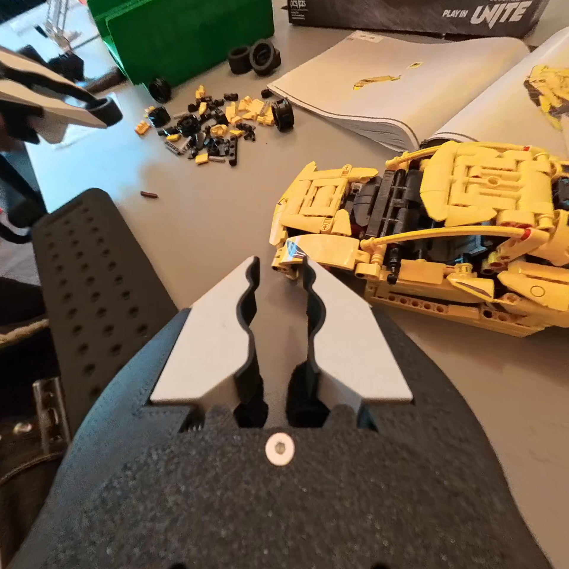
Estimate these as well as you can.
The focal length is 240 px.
**How far away from the viewer does point column 564, row 554 sit? Use meters.**
around 0.112m

**From the viewpoint of this shot, is point column 537, row 120 under 0.46m away?**
yes

**What's the z-distance of point column 75, row 184 from the camera? Use meters.**
around 0.350m

**Depth of point column 543, row 195 from the viewer? Use meters.**
around 0.126m

**What distance is point column 512, row 177 from the camera at? Use meters.**
around 0.136m

**How much is the distance from point column 543, row 251 to point column 537, row 120? Use meters.**
around 0.167m

**Check if point column 543, row 251 is closer to camera than point column 58, row 161.**
yes

